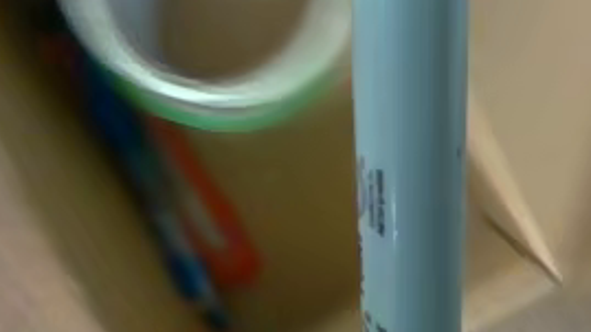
Q: The point at (x=159, y=124): more than 18 cm from the lens or not?
A: Yes.
Q: Let me know the depth of the point at (x=396, y=324). Measure in cm. No need to be exact. Use a full sentence.
A: The estimated depth of the point at (x=396, y=324) from the camera is 8 cm.
Q: dist the point at (x=396, y=324) to the point at (x=132, y=238), in cm? No need to be exact. Use a full sentence.
A: As the crow flies, the point at (x=396, y=324) to the point at (x=132, y=238) is 25 cm.
Q: If I'm looking through this camera, how far away is the point at (x=132, y=238), in cm? No need to be exact. Use a full sentence.
A: The distance between the lens and the point at (x=132, y=238) is 32 cm.
Q: please estimate depth for the point at (x=308, y=7)
Measure in cm. No need to be exact. Use a full sentence.
A: The camera is separated from the point at (x=308, y=7) by 32 cm.
Q: What's the depth of the point at (x=337, y=183) in this frame, in cm? No need to be exact. Use a full sentence.
A: From the lens, the point at (x=337, y=183) is about 32 cm away.
Q: Depth reading at the point at (x=405, y=260), in cm? No need to be exact. Use a full sentence.
A: The z-distance from the camera to the point at (x=405, y=260) is 7 cm.
